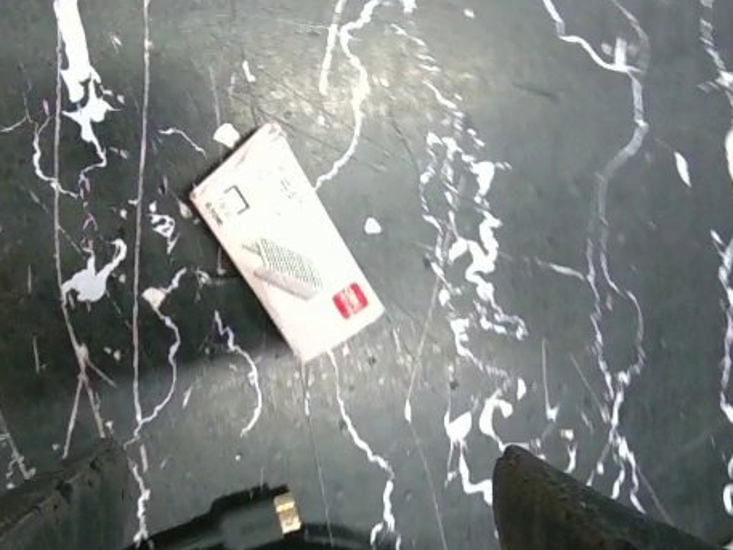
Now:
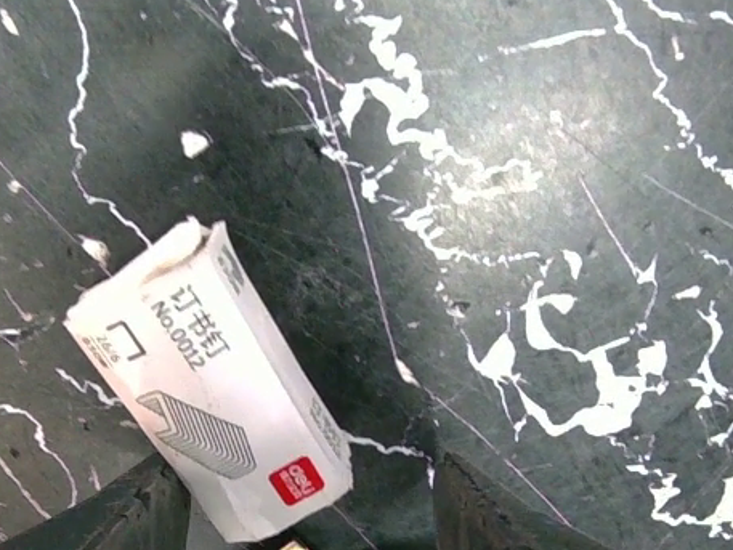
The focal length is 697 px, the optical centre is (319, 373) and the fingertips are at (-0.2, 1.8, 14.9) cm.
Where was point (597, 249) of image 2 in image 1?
[535, 386]
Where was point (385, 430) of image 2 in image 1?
[376, 442]
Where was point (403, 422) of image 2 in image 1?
[390, 442]
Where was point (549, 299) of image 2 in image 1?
[500, 402]
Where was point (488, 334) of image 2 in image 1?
[461, 408]
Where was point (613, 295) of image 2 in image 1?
[531, 417]
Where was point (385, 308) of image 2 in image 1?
[418, 369]
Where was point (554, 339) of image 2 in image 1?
[492, 429]
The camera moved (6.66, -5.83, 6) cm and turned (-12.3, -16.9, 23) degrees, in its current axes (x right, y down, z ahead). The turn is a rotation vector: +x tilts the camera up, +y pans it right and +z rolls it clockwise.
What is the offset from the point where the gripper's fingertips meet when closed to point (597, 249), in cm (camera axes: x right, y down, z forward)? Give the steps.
In image 1: (535, 386)
Lens distortion: small
Without the rotation = (535, 386) rotated by (12.3, 16.9, -23) degrees = (751, 78)
Parallax in y = 78 - 249 = -171 px
Pixels from centre = 78 - 373 = -295 px
Depth = (focal length × move down - pixels from centre × move ahead) / parallax = (697 × (-5.83) - (-295) × 6) / (-171) = (-4063.51 - (-1770)) / (-171) = -2293.51 / (-171) = 13.4 cm
Right of the camera = (x - centre x) × depth / focal length = (597 - 319) × 13.4 / 697 = 5.3 cm
Down from the camera = (y - centre y) × depth / focal length = (249 - 373) × 13.4 / 697 = -2.4 cm
Offset = (right, down, depth) - fingertips = (5.3, -2.4, 13.4) - (-0.2, 1.8, 14.9) = (5.5, -4.2, -1.5) cm
Between the fingers? no
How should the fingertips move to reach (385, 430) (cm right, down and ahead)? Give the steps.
In image 1: (376, 442)
Lens distortion: small
Without the rotation = (376, 442) rotated by (12.3, 16.9, -23) degrees = (584, 221)
Parallax in y = 221 - 430 = -209 px
Pixels from centre = 221 - 373 = -152 px
Depth = (focal length × move down - pixels from centre × move ahead) / parallax = (697 × (-5.83) - (-152) × 6) / (-209) = (-4063.51 - (-912)) / (-209) = -3151.51 / (-209) = 15.1 cm
Right of the camera = (x - centre x) × depth / focal length = (385 - 319) × 15.1 / 697 = 1.4 cm
Down from the camera = (y - centre y) × depth / focal length = (430 - 373) × 15.1 / 697 = 1.2 cm
Offset = (right, down, depth) - fingertips = (1.4, 1.2, 15.1) - (-0.2, 1.8, 14.9) = (1.6, -0.6, 0.2) cm
Between the fingers? maybe
